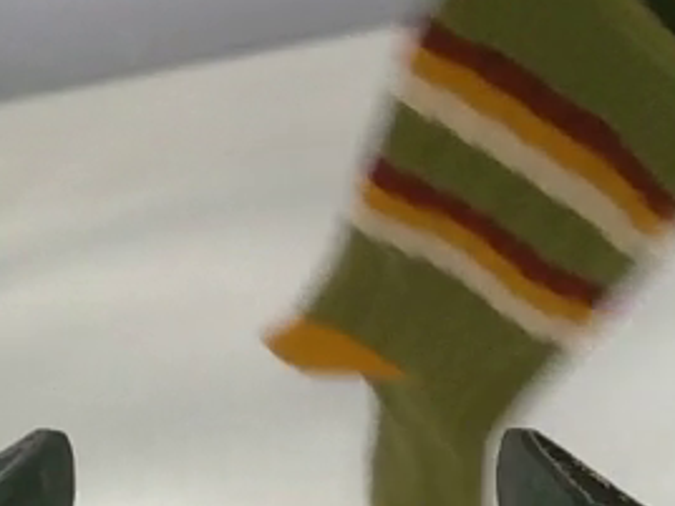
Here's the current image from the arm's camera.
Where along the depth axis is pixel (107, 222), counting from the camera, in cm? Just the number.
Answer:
61.6
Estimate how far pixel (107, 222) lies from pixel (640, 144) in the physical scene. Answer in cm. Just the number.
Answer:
46.9
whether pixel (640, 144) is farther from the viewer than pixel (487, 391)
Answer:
No
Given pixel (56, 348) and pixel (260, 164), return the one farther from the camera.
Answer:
pixel (260, 164)
